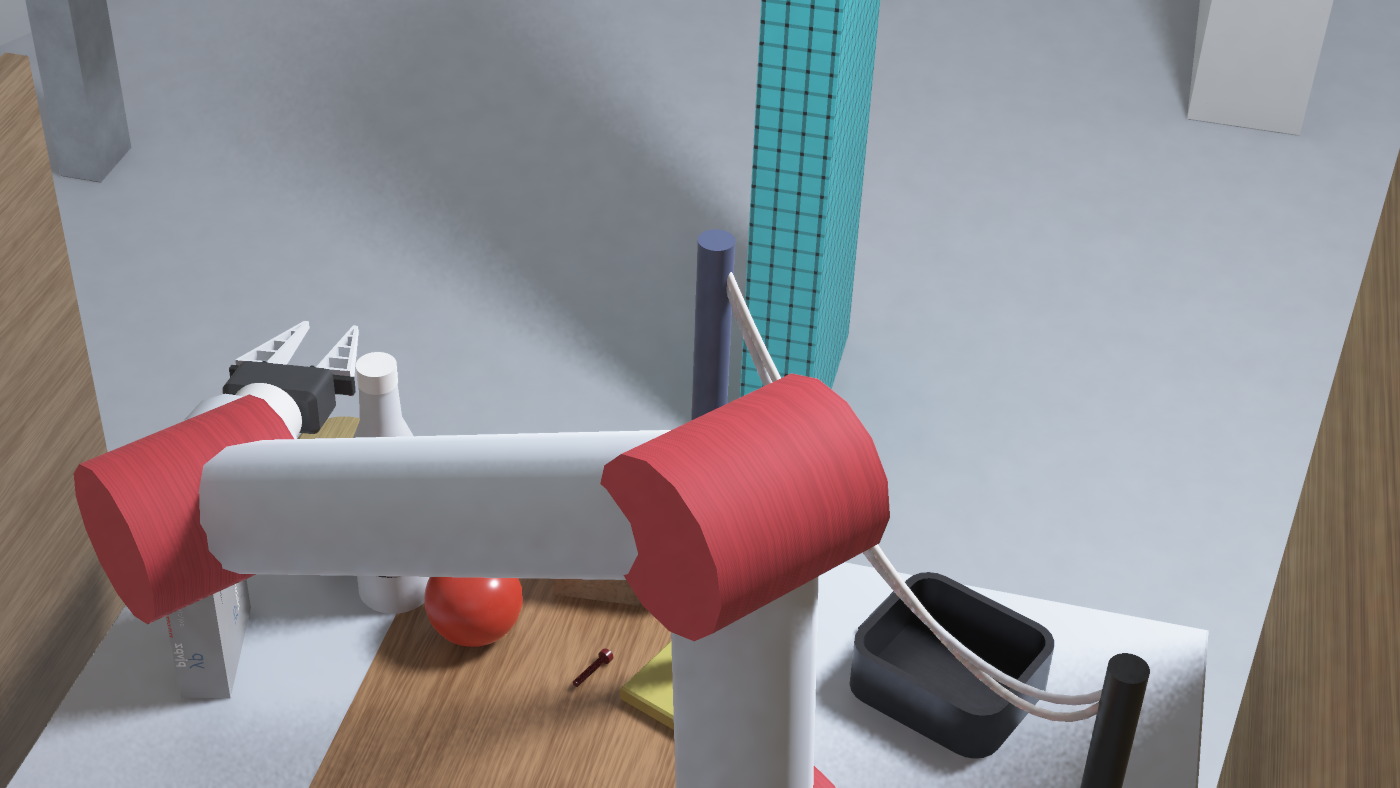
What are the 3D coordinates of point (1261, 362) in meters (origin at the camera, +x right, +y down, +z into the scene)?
(0.904, -0.051, 3.300)

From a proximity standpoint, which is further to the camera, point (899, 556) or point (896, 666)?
point (899, 556)

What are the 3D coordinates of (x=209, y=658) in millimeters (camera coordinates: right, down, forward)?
(-369, 199, 1542)

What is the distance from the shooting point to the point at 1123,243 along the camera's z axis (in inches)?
139.82

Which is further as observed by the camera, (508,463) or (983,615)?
(983,615)

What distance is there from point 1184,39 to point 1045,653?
2804 mm

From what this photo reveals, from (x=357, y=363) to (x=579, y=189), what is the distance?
213.6 cm

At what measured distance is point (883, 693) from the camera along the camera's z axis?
156.6 centimetres

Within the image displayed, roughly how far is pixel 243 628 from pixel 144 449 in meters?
0.428

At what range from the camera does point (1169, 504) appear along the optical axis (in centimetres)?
302.5

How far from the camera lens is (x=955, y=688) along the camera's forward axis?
159.7cm

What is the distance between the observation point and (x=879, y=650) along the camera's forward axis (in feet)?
5.312

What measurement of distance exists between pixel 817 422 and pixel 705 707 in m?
0.178

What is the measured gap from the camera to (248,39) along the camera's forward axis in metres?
4.010

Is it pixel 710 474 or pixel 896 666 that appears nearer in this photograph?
pixel 710 474

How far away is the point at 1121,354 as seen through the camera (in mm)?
3305

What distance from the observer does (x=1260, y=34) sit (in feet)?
12.258
